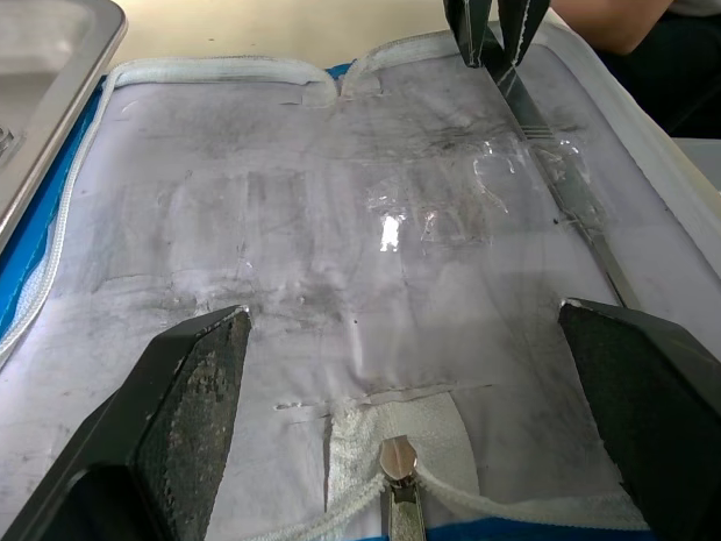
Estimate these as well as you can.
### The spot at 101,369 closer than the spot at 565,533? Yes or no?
no

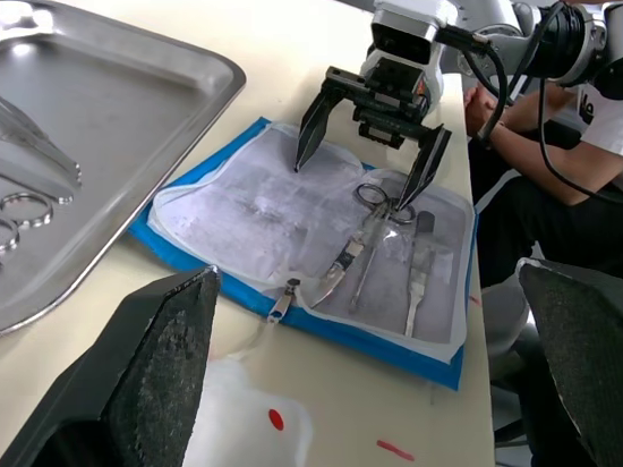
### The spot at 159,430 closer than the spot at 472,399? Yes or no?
yes

